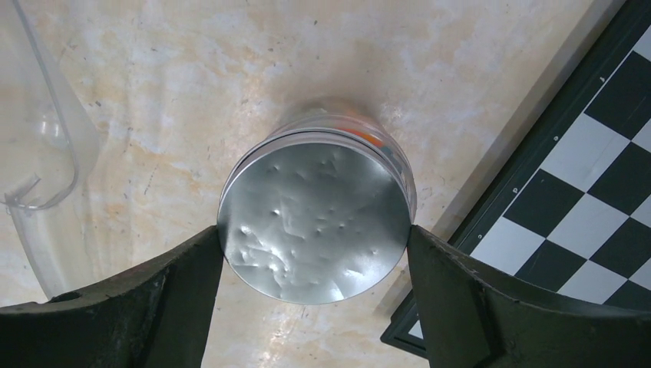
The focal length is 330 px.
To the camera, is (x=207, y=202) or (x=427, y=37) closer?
(x=427, y=37)

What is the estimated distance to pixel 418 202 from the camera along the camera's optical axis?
223mm

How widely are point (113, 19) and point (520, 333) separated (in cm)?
22.8

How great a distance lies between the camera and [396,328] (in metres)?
0.239

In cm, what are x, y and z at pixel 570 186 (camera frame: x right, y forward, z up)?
(14.7, 19.7, 0.0)

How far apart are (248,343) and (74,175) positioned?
0.588 ft

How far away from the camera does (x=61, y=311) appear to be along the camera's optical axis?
0.181 feet

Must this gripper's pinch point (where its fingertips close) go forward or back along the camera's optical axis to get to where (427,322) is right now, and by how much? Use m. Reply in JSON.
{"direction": "back", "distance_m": 0.029}

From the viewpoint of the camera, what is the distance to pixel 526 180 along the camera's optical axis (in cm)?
19.6

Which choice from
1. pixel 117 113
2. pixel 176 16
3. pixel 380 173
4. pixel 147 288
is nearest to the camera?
pixel 147 288

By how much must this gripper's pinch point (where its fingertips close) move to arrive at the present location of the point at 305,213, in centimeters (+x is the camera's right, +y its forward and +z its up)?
(-0.4, -1.5, 1.0)

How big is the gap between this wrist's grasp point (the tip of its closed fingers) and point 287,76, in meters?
0.097

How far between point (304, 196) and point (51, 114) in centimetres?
18.0

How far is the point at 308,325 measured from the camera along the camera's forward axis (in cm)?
26.5

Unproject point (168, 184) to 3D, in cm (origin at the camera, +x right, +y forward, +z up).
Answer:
(-10.4, 21.8, 0.1)

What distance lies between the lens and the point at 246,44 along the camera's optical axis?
186 millimetres

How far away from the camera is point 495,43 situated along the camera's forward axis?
7.32 inches

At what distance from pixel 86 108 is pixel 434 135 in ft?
0.700

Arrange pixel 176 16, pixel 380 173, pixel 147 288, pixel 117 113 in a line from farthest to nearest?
1. pixel 117 113
2. pixel 176 16
3. pixel 380 173
4. pixel 147 288

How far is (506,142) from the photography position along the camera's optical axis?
208 mm

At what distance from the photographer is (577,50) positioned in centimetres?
18.7

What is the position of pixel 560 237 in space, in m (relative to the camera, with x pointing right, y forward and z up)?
(0.149, 0.210, -0.033)

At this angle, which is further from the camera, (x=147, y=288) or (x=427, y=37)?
(x=427, y=37)

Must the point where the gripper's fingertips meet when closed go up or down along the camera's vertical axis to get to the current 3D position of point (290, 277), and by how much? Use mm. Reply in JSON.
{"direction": "down", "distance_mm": 19}

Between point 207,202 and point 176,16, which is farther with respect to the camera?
point 207,202

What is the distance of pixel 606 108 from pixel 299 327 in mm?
249

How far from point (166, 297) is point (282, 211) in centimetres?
5.5
